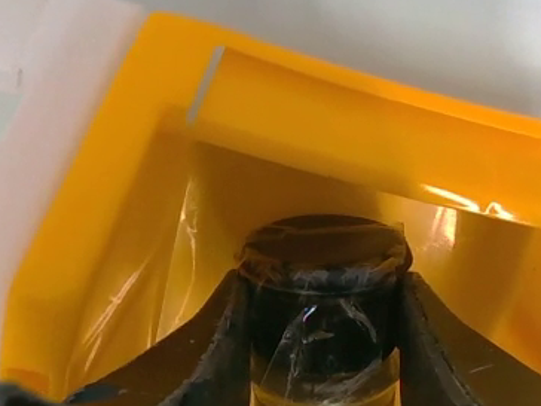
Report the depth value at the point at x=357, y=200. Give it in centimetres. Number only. 15.3
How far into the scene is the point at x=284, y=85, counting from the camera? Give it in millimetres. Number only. 112
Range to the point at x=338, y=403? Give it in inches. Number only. 4.9
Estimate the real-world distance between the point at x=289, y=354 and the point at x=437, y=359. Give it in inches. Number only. 1.7
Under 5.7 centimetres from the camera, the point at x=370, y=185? No
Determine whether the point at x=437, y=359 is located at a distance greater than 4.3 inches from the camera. No
